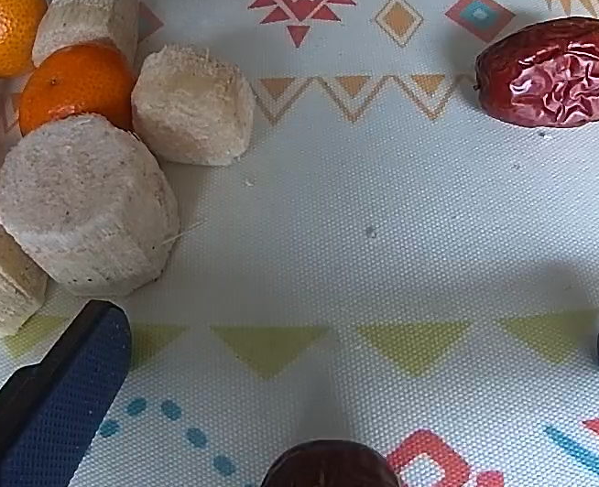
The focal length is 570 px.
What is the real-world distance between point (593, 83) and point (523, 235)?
4.2 centimetres

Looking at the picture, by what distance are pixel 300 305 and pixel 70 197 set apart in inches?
2.12

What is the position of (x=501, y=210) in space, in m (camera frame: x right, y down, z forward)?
(0.048, -0.007, 0.129)

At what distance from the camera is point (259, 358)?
119 mm

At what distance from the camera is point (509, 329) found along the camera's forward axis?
116mm

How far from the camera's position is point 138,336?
0.405ft

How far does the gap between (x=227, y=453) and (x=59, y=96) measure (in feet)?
0.289

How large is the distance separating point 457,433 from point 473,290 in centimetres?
3.2

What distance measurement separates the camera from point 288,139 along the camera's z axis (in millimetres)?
144

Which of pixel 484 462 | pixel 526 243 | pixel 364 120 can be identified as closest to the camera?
pixel 484 462

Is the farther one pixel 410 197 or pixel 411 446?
pixel 410 197

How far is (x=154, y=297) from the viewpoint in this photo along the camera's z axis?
127 mm

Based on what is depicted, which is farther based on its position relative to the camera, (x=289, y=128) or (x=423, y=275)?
(x=289, y=128)

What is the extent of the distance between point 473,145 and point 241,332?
0.074 metres

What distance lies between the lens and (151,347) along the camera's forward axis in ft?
0.400

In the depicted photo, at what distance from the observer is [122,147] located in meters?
0.110

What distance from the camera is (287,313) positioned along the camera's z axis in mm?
123

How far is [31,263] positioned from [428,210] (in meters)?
0.094

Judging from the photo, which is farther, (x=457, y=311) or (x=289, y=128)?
(x=289, y=128)

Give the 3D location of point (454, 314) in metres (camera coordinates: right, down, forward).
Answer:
(0.033, 0.016, 0.119)

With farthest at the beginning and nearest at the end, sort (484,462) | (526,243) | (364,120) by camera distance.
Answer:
(364,120)
(526,243)
(484,462)

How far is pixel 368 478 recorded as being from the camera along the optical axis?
89 mm

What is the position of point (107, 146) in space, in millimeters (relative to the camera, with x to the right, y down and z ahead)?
(-40, -19, 110)
